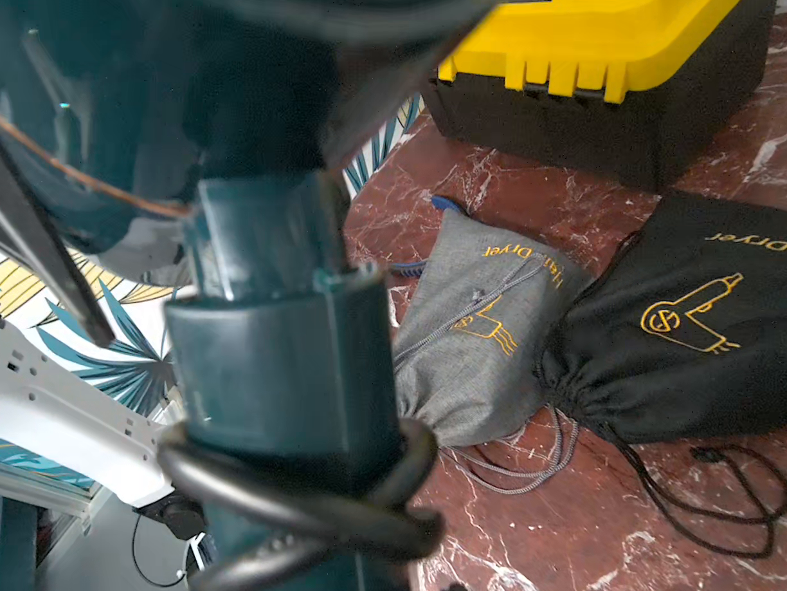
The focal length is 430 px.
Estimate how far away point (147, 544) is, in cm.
62.7
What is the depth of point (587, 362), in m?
0.32
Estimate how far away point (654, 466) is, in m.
0.33
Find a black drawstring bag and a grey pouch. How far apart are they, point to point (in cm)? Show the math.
Black drawstring bag: at (748, 312), depth ~ 29.2 cm
Grey pouch: at (499, 288), depth ~ 39.8 cm
Gap in the image plane ~ 13.3 cm
Depth gap = 39.8 - 29.2 = 10.6 cm
Straight-line distance = sqrt(gap in the image plane**2 + depth gap**2) = sqrt(13.3**2 + 10.6**2) = 17.0 cm
